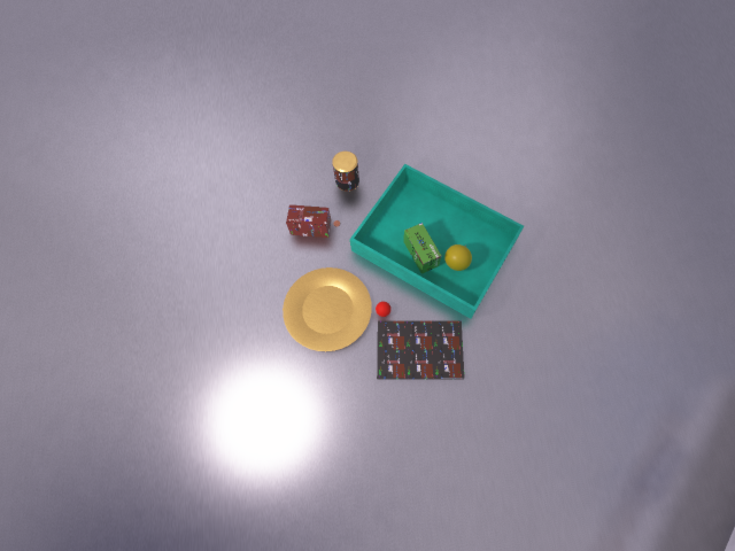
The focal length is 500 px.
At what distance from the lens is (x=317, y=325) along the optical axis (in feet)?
4.53

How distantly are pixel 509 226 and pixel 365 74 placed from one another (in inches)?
29.84

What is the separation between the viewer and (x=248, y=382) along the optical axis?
133.3cm

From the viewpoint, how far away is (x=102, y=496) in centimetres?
124.2

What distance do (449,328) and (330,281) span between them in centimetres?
36.2

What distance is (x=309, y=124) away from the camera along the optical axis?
5.420ft

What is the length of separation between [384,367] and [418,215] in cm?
47.9

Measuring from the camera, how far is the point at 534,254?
144.3 centimetres

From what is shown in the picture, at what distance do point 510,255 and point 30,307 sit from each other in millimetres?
1354

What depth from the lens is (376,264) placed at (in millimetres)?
1446

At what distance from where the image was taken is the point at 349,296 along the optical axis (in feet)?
4.63

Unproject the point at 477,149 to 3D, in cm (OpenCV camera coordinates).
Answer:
(35.8, -40.8, 159.3)

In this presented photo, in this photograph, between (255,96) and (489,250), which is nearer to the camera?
(489,250)

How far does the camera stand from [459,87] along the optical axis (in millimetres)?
1693

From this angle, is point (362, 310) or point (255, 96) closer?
point (362, 310)

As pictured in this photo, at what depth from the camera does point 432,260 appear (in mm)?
1366

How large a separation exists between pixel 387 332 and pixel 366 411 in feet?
0.71

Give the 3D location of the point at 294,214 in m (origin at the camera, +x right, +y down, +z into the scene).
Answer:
(-0.205, -0.175, 1.438)

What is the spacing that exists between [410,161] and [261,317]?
0.67m

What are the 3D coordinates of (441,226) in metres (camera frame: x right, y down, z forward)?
(0.225, -0.147, 1.486)
